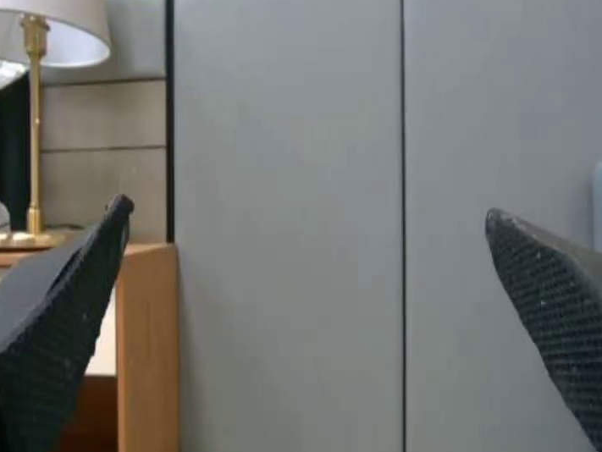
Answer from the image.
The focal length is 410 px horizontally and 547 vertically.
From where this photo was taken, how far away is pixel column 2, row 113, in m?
Approximately 0.989 metres.

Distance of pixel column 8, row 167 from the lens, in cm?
100.1 centimetres or so.

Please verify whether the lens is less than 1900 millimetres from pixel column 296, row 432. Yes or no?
yes

